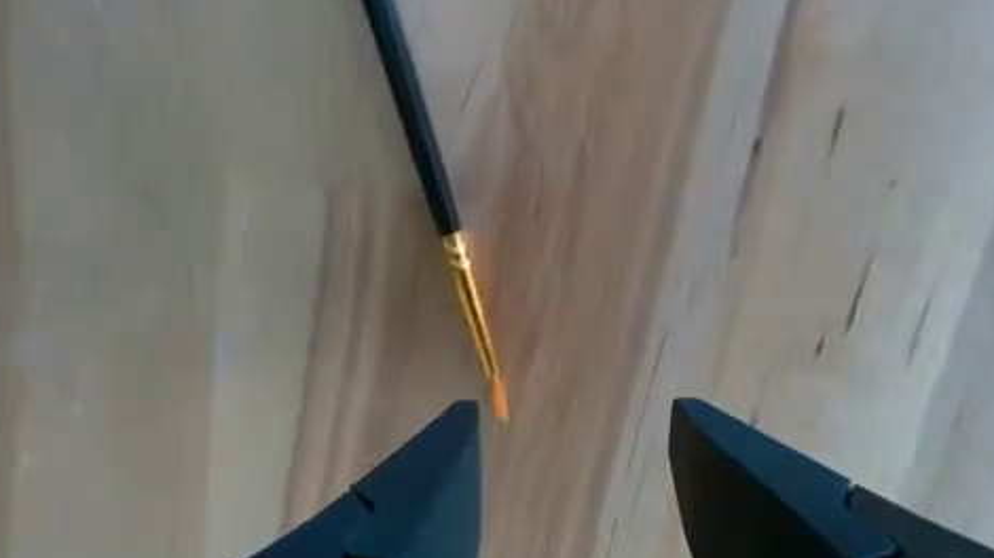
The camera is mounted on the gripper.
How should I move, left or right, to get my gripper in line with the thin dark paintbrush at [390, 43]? left
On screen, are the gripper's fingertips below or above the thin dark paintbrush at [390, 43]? below
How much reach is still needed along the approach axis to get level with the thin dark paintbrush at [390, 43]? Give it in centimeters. 2.3 cm
